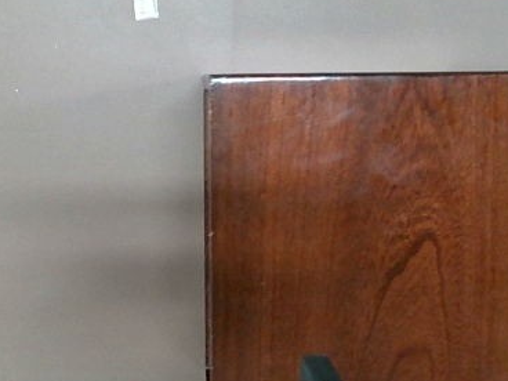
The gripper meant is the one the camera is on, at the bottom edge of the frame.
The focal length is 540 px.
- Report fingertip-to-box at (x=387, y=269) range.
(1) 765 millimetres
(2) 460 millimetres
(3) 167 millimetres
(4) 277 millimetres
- (4) 277 millimetres
